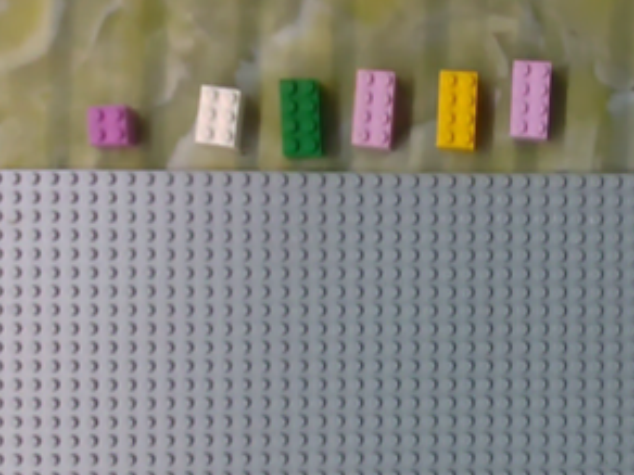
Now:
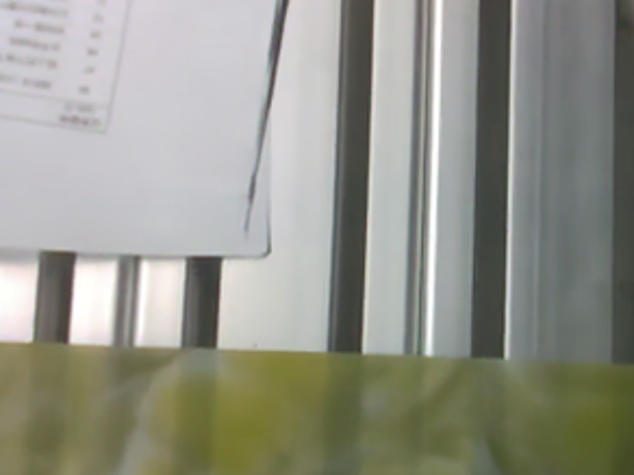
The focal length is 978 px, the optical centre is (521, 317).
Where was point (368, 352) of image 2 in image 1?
out of view
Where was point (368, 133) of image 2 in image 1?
out of view
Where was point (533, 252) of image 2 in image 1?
out of view
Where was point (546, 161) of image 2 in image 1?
out of view
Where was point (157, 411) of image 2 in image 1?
out of view
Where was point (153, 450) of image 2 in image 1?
[319, 6]
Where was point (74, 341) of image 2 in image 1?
out of view
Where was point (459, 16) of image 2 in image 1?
out of view
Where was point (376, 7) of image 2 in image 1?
out of view
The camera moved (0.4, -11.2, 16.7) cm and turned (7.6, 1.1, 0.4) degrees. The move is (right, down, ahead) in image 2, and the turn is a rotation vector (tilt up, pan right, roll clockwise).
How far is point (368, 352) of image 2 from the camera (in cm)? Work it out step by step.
In image 1: out of view, so can't triangulate
Depth by eye ≈ 27.4 cm
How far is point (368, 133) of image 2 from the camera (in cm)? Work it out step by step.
In image 1: out of view, so can't triangulate
Depth by eye ≈ 28.3 cm
